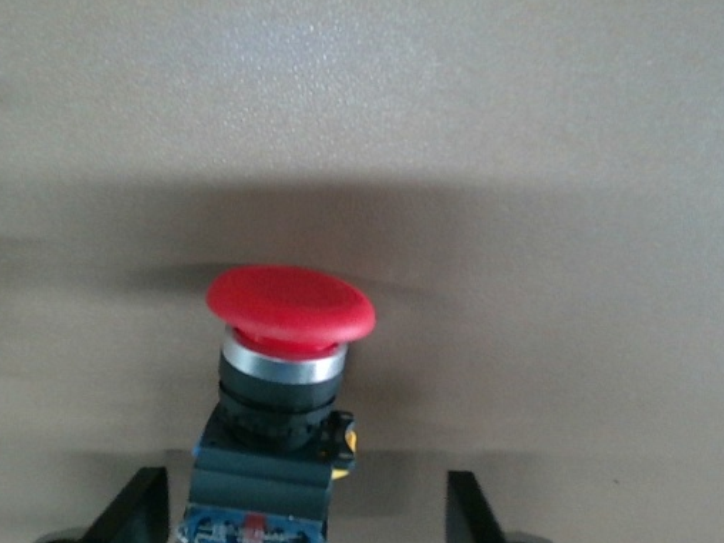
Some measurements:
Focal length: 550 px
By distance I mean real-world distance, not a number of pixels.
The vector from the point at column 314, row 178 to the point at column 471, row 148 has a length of 40 millimeters.
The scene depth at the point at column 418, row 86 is 136 millimeters.
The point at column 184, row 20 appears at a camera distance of 131 millimeters.
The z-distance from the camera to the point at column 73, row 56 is 131 millimeters.
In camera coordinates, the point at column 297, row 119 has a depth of 137 millimeters.
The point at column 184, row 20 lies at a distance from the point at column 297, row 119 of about 34 millimeters.
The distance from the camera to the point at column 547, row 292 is 149 millimeters.
